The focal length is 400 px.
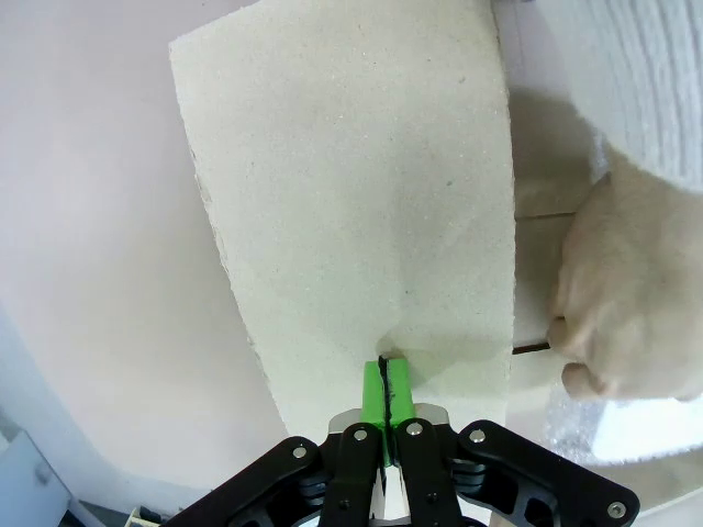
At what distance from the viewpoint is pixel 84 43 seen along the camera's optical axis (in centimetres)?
19.7

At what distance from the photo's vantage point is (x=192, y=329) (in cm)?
29.1

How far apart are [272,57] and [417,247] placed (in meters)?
0.077

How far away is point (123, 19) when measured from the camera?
189mm

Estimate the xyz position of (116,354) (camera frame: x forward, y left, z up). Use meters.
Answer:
(0.320, 0.214, -0.080)

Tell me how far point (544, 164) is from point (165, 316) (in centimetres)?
28.6

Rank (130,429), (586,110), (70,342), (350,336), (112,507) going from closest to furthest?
(350,336), (586,110), (70,342), (130,429), (112,507)

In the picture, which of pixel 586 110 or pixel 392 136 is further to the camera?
pixel 586 110

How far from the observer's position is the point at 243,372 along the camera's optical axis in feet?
0.996

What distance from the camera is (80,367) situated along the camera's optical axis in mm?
342

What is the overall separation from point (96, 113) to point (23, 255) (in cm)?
17.8

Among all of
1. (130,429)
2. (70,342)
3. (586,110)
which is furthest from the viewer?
(130,429)

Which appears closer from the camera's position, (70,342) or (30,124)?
(30,124)

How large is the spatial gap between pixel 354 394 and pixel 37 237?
0.310 m

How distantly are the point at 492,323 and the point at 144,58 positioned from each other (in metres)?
0.242

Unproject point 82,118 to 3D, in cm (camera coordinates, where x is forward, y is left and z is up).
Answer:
(22.2, 18.7, 10.5)

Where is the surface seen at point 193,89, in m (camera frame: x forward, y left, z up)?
(0.117, 0.052, 0.060)

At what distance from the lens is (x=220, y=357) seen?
0.981ft

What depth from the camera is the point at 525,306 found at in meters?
0.243

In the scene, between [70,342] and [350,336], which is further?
[70,342]

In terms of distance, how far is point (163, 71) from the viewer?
204 millimetres

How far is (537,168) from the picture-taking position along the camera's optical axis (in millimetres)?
204

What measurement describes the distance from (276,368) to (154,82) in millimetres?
186
